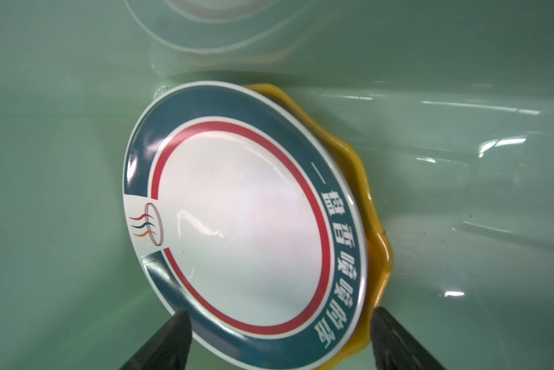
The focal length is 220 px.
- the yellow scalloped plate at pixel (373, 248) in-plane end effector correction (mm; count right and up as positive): (+47, +19)
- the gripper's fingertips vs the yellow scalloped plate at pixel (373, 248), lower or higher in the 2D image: lower
